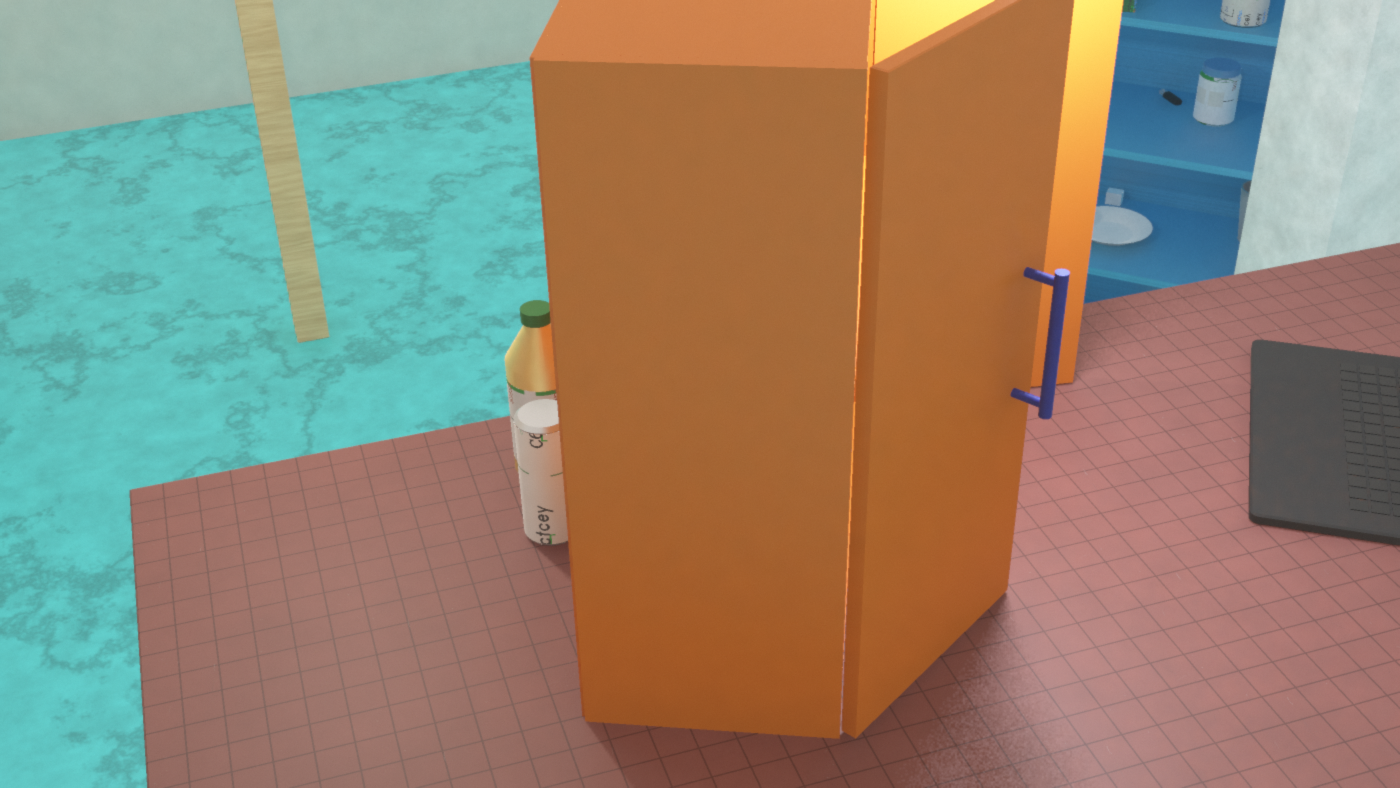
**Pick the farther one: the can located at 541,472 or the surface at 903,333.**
The can located at 541,472.

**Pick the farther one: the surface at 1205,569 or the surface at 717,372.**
The surface at 1205,569.

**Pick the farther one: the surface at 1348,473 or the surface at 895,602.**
The surface at 1348,473.

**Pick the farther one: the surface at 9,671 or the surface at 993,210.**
The surface at 9,671.

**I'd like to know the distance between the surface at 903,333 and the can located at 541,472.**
46 centimeters.

